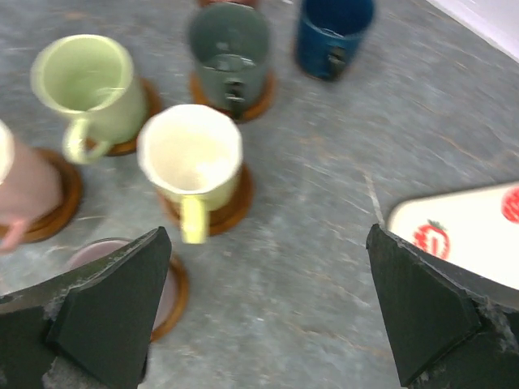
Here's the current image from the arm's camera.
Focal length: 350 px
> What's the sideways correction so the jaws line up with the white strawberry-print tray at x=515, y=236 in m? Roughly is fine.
Right by 0.30 m
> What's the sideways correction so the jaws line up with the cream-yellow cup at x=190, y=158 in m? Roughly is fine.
Left by 0.07 m
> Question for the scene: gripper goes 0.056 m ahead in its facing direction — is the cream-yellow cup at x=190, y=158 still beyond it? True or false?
True
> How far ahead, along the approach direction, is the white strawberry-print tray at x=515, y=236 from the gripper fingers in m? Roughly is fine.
Approximately 0.15 m
